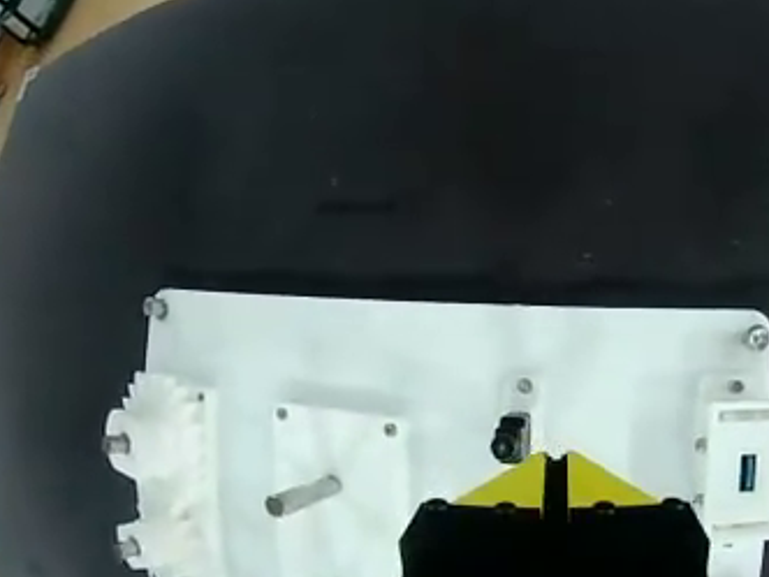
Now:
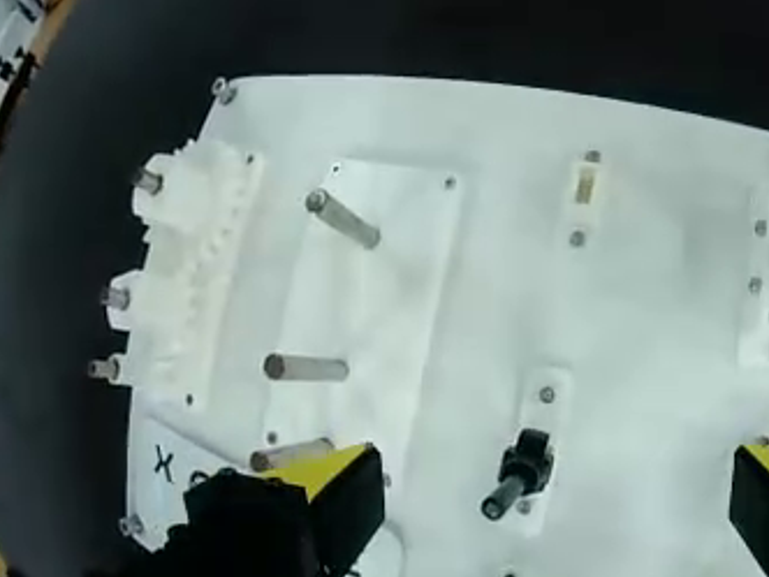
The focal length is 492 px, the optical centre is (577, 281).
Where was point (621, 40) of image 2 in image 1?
[541, 214]
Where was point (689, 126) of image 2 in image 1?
[622, 325]
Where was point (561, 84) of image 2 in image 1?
[483, 284]
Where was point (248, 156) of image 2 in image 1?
[198, 394]
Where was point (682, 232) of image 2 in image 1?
[625, 446]
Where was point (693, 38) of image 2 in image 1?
[620, 194]
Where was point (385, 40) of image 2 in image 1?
[296, 241]
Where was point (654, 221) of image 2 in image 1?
[596, 439]
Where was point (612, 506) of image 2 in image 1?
out of view
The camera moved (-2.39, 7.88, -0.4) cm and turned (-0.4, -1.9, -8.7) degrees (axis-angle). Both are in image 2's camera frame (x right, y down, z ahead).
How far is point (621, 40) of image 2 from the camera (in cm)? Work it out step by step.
In image 1: (541, 214)
Lens distortion: too large to triangulate
Depth ≈ 20.2 cm
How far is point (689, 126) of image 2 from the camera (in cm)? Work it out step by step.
In image 1: (622, 325)
Lens distortion: too large to triangulate
Depth ≈ 18.3 cm
